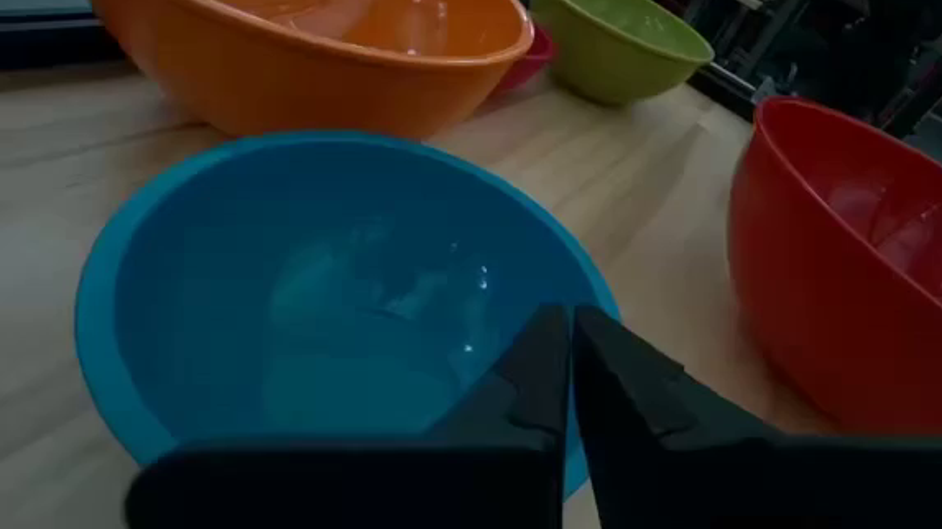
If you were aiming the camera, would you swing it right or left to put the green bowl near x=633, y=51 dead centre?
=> right
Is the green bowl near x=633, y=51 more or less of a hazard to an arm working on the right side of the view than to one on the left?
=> more
